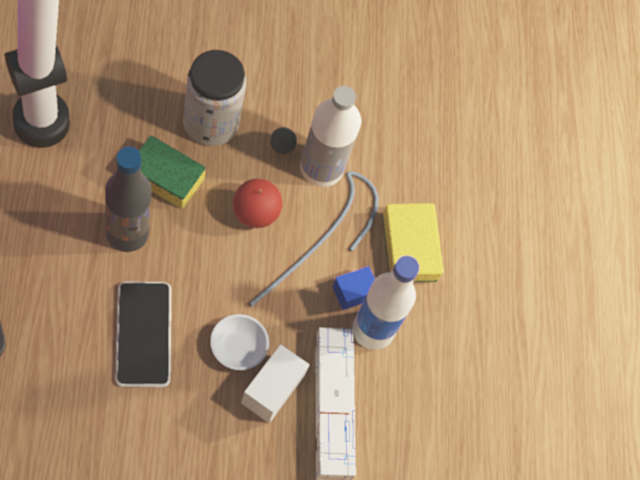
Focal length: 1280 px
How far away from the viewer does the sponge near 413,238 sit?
6.0 ft
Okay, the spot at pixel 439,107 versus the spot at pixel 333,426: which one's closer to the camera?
The spot at pixel 333,426
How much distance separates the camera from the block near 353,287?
5.8 ft
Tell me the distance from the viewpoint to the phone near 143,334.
5.7 ft
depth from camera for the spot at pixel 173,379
5.6 ft
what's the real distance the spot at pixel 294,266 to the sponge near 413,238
0.6 ft
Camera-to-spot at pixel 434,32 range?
6.6 ft
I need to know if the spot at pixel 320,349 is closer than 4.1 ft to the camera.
Nope
